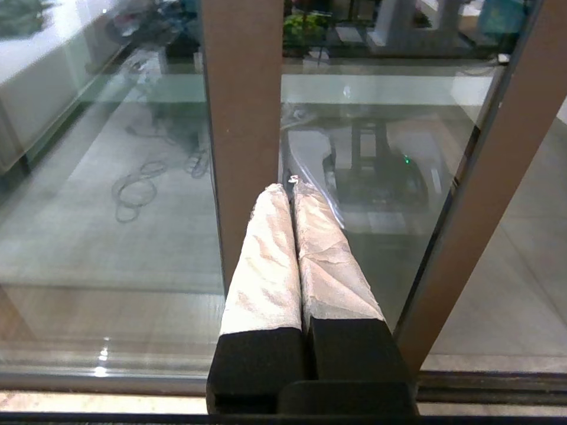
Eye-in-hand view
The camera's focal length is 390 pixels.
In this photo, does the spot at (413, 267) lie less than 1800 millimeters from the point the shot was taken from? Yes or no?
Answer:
yes
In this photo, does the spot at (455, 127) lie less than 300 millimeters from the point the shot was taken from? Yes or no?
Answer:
no
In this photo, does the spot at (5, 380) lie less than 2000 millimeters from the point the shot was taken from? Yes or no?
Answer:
yes
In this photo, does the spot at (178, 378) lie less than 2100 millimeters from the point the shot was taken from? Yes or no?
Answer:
yes
